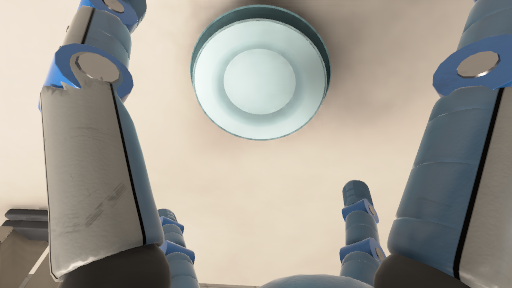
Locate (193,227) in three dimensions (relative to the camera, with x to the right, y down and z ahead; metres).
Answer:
(-0.103, 0.137, 0.394)

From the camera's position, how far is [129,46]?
79mm

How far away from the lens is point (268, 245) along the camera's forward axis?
1.384 feet

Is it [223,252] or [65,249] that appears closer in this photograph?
[65,249]

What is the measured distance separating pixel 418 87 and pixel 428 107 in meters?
0.03

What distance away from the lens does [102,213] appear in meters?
0.04

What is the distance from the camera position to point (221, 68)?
0.579 feet

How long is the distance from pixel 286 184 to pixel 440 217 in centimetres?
26.6

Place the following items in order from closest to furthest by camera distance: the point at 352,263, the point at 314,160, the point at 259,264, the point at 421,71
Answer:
the point at 352,263, the point at 421,71, the point at 314,160, the point at 259,264

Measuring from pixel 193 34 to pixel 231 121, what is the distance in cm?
7.4

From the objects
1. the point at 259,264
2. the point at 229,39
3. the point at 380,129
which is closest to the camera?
the point at 229,39

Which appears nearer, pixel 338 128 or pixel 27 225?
pixel 338 128

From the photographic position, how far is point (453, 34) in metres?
0.18

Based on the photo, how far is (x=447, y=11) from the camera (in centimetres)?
16.7

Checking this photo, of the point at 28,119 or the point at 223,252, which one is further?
the point at 223,252

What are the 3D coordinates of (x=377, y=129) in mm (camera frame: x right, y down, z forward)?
(121, -14, 239)

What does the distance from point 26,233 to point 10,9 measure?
0.35m

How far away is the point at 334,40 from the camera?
18.5cm

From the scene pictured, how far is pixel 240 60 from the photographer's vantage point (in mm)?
176

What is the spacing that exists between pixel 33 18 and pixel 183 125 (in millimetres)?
140

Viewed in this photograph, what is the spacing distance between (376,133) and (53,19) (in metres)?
0.30

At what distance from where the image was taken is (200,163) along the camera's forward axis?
0.945 ft

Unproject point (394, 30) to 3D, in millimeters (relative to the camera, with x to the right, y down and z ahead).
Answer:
(102, -84, 178)
